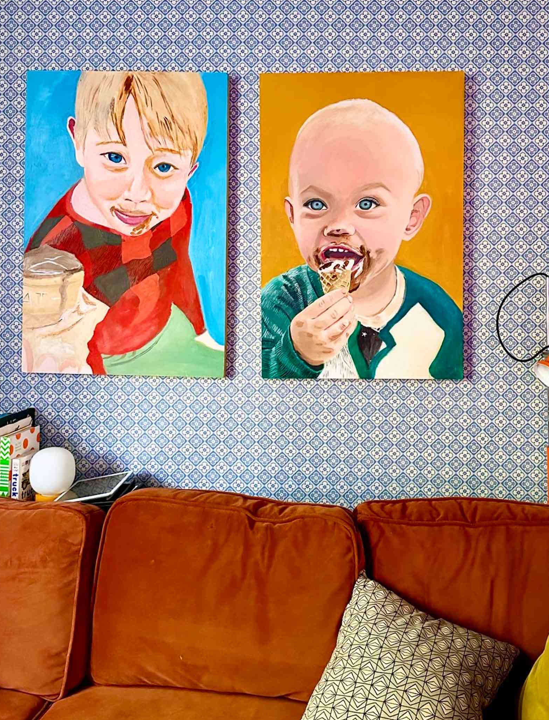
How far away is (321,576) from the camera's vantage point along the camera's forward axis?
1.60 meters

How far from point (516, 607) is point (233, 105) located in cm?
164

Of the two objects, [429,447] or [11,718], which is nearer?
[11,718]

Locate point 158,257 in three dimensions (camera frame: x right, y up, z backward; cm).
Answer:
(-36, 32, -205)

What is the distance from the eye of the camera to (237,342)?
2.07 metres

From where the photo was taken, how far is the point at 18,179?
2.11 metres

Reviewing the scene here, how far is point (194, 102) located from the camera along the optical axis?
201cm

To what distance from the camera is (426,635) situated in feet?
4.69

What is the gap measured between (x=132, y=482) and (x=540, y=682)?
1285 millimetres

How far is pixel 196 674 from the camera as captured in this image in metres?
1.60

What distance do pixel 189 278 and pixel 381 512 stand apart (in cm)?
93

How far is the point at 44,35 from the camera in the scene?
208cm

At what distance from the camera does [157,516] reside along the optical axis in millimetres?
1700

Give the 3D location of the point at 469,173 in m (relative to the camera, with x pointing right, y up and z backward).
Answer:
(0.60, 0.58, -1.97)

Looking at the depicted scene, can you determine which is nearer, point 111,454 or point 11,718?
point 11,718

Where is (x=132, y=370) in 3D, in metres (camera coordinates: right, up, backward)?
(-0.45, -0.03, -2.08)

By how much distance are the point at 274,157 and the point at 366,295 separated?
0.52 meters

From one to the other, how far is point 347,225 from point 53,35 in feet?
3.68

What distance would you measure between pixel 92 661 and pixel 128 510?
1.27 feet

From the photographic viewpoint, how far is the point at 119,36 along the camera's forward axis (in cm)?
205
